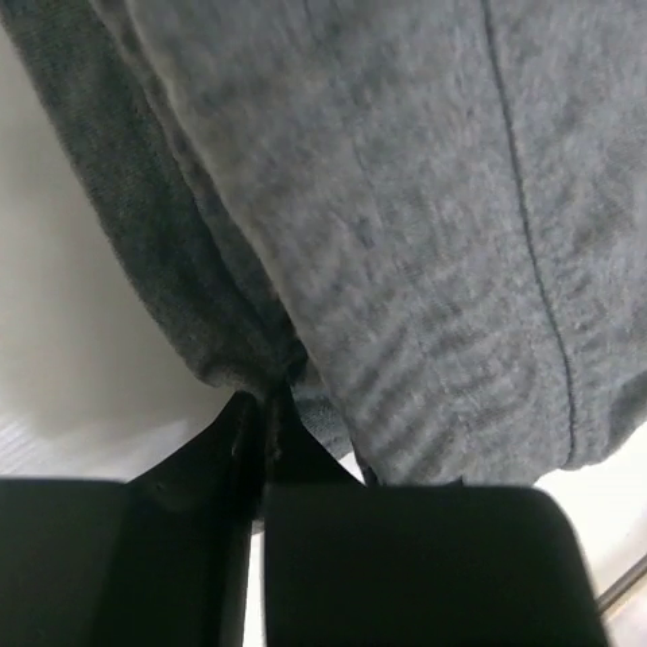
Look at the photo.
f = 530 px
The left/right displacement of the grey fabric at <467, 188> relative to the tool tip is 4 centimeters to the right.
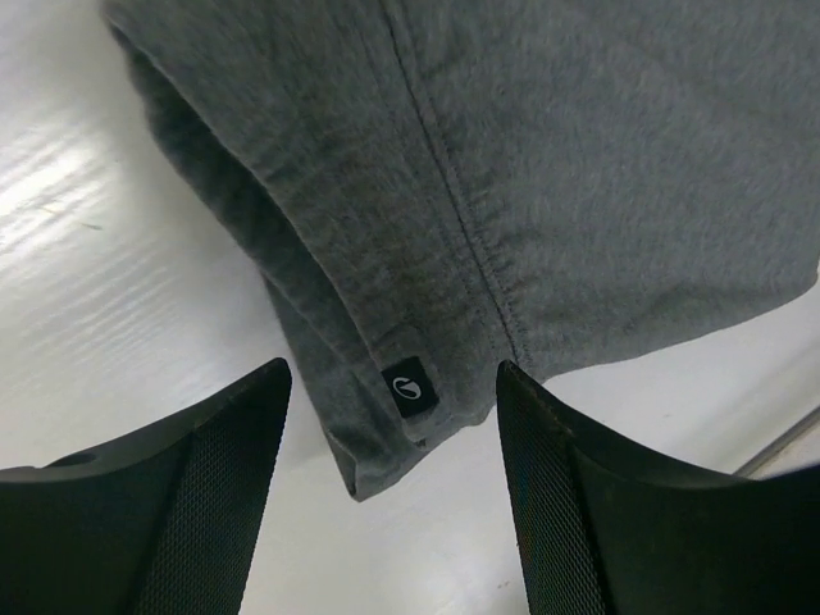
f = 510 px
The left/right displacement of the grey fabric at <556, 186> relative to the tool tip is 6 centimeters to the right.
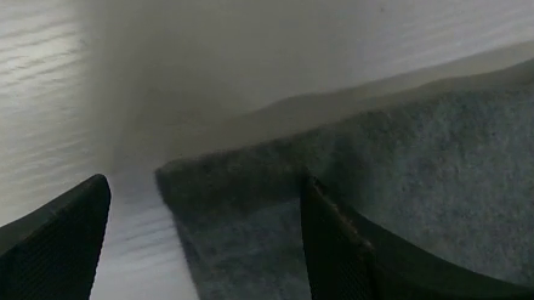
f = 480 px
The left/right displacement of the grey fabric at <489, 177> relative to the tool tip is 10 centimeters to the right.
